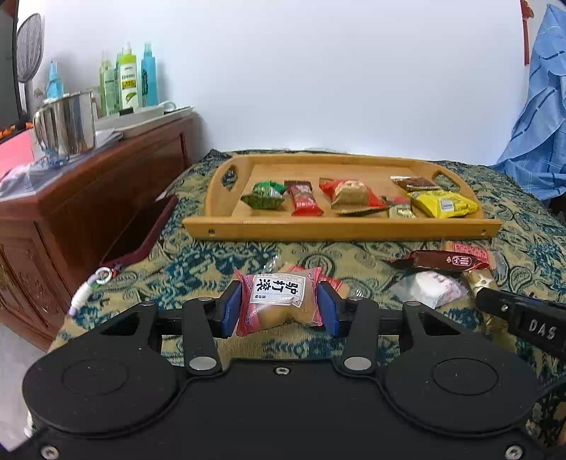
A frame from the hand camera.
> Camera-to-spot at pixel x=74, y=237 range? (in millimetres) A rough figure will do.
244mm
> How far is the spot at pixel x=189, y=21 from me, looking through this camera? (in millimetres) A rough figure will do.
516mm
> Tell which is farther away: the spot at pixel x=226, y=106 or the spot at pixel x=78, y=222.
the spot at pixel x=226, y=106
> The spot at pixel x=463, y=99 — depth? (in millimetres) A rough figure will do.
566mm
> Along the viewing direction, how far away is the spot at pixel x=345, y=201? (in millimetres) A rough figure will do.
276mm
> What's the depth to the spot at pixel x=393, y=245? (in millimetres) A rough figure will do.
267mm
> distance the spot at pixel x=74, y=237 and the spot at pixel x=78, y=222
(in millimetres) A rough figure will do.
20mm
